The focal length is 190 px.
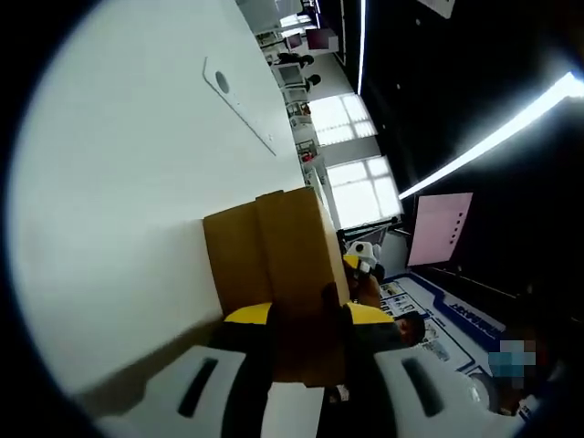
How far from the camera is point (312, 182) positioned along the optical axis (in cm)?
228.8

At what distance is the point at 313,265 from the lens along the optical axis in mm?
114

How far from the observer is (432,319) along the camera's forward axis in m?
1.974

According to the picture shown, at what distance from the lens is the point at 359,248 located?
1.628 ft

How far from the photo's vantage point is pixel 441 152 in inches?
100.65

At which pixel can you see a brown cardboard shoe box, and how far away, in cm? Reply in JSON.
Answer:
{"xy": [273, 246], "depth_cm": 12.1}

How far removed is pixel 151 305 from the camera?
0.074 meters

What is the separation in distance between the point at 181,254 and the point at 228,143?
0.528ft

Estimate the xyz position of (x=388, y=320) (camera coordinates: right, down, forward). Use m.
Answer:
(0.044, 0.052, 0.085)

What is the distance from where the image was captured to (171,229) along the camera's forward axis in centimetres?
10.7

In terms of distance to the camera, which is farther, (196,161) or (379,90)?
(379,90)

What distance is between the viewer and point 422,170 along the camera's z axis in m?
3.378

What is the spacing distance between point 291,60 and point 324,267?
2.846 m

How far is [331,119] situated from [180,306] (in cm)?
581.4

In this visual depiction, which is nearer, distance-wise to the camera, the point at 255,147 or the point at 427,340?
the point at 255,147

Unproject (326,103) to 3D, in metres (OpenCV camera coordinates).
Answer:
(0.626, -3.542, 5.009)

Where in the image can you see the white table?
[119, 182]

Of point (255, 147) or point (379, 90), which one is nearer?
point (255, 147)

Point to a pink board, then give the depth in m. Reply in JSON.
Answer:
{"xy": [440, 228], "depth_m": 0.910}

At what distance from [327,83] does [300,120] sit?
6.839ft
